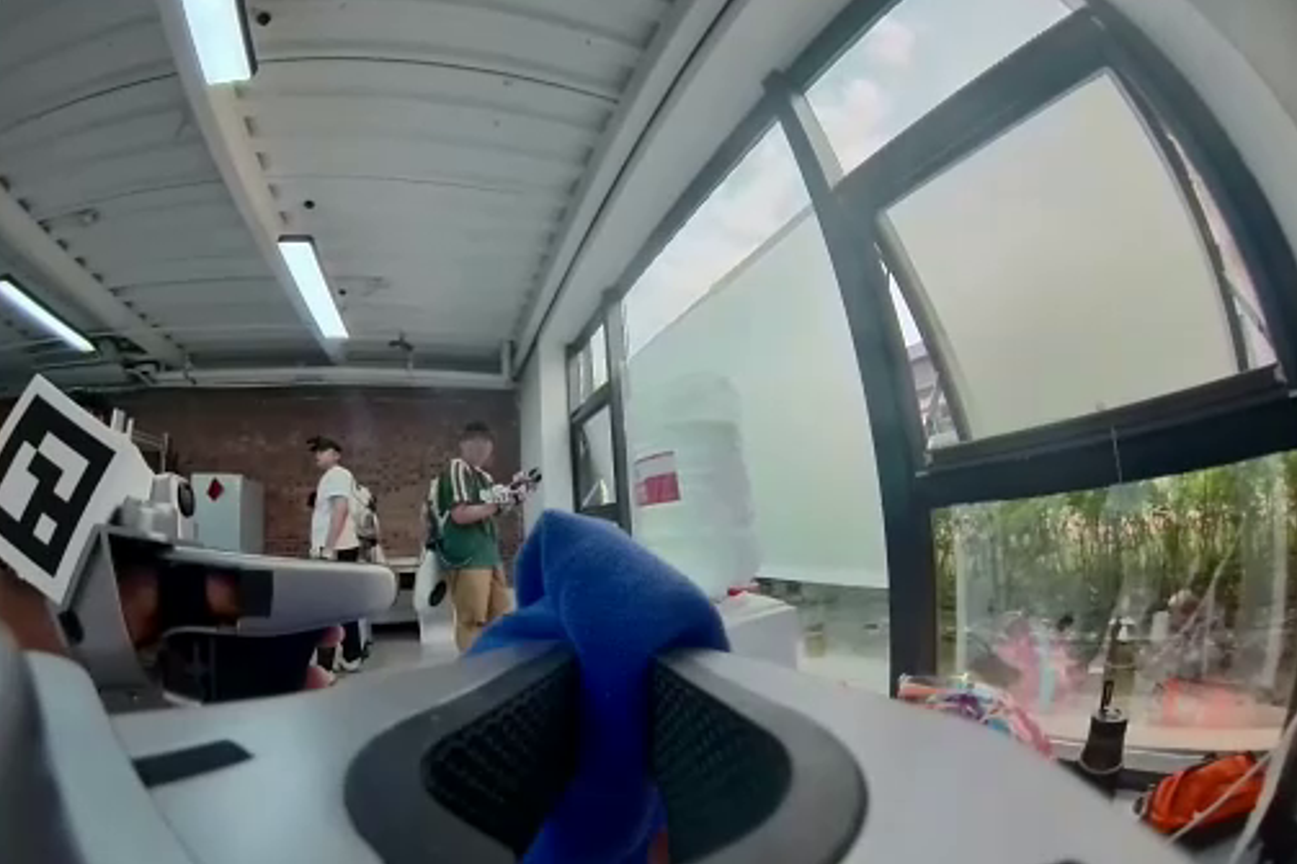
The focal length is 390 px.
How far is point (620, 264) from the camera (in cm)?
235.1
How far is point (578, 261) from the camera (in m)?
2.326
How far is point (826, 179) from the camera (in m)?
0.955
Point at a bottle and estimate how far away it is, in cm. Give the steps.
Position in the image: (692, 496)
Opposite edges: (631, 495), (749, 482)
Size in pixels = √((749 - 631)² + (495 - 482)²) = 119 px
Real size ≈ 24.1 cm
Distance = focal length × real size / size in pixels = 390 × 24.1 / 119 = 79.0 cm
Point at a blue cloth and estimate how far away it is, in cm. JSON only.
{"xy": [594, 591], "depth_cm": 9.6}
